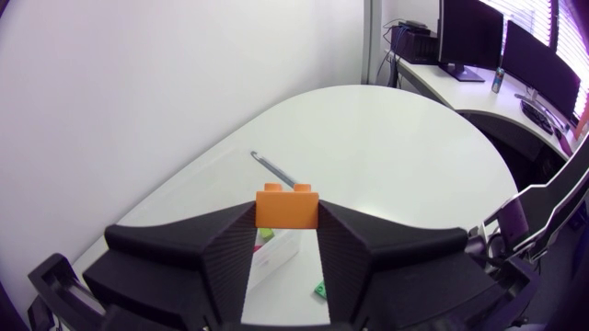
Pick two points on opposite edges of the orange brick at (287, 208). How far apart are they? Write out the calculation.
Real span ≈ 1.8 cm
Edges: (287, 191), (287, 228)
Apparent span = 228 − 191 = 37 px
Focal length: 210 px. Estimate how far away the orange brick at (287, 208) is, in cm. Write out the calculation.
Depth = focal length × real span ÷ apparent span = 210 × 1.8 ÷ 37 = 10.2 cm
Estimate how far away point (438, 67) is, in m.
1.01
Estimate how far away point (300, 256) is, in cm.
37.1
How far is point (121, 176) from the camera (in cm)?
44.9
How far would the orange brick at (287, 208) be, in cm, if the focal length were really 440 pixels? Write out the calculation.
Depth = focal length × real span ÷ apparent span = 440 × 1.8 ÷ 37 = 21.4 cm
